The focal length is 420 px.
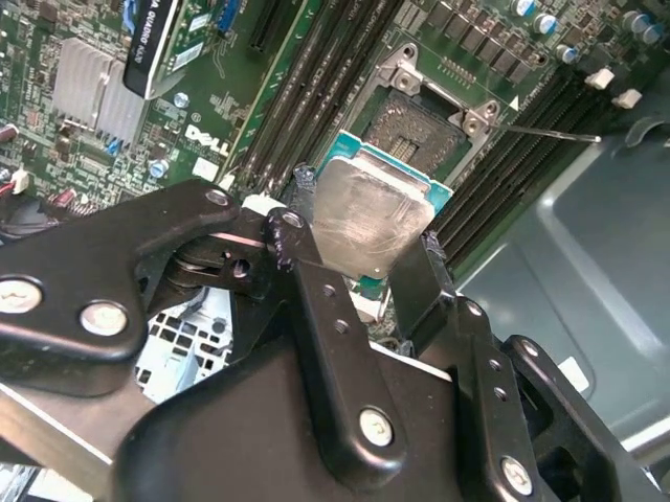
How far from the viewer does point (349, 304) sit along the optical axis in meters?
0.086

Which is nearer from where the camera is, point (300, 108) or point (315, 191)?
point (315, 191)

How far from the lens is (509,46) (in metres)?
0.208

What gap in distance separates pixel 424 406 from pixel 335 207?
0.079 metres

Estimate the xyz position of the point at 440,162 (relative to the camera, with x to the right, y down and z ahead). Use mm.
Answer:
(63, -51, 243)

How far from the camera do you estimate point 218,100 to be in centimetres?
22.7

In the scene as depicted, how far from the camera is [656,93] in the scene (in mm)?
212

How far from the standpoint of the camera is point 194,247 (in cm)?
9.8

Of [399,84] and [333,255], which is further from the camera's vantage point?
[399,84]

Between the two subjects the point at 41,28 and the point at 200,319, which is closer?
the point at 41,28

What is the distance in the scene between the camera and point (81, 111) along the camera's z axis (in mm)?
222

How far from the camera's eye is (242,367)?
0.226ft

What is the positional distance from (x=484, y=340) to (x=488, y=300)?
0.169 meters

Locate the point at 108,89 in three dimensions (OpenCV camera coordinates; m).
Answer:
(-0.117, -0.083, 0.215)

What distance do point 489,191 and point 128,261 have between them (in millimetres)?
225

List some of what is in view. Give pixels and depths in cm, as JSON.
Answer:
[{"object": "cpu", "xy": [369, 213], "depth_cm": 14.5}, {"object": "thin locking lever", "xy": [550, 134], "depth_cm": 23.0}]

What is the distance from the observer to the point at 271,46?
209mm

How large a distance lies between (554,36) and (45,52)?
0.855ft
